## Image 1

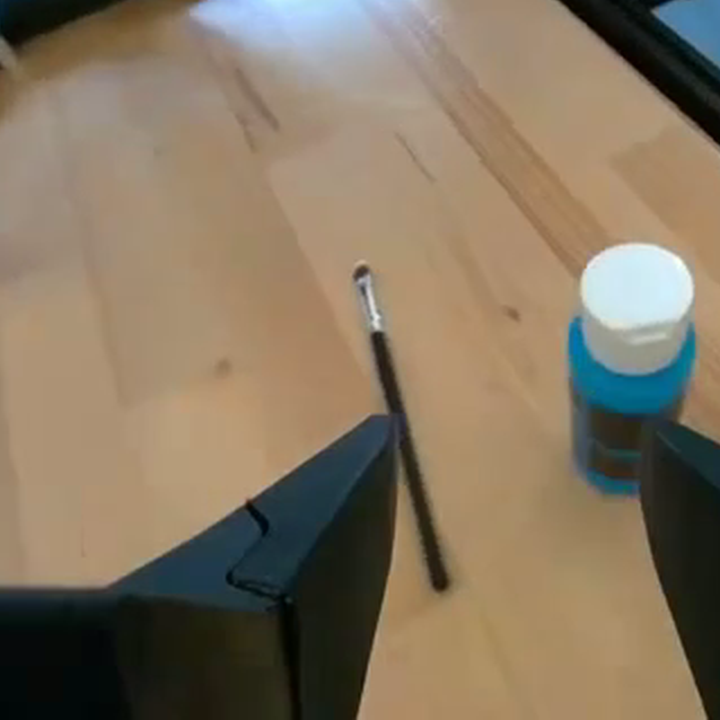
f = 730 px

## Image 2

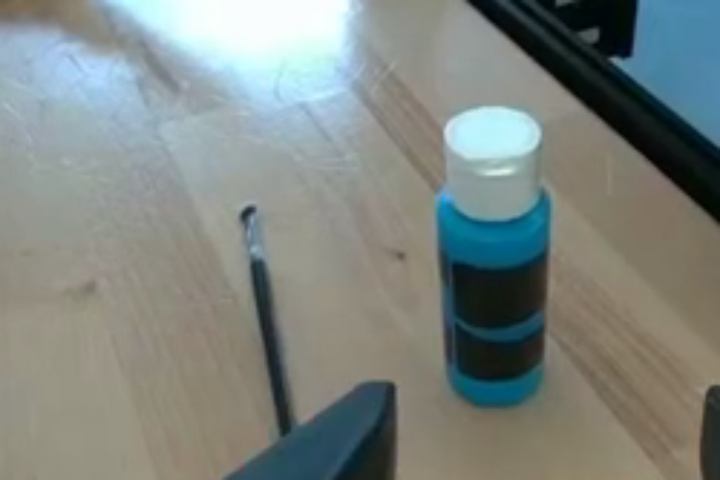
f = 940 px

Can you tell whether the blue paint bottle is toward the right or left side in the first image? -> right
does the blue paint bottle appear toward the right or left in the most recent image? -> right
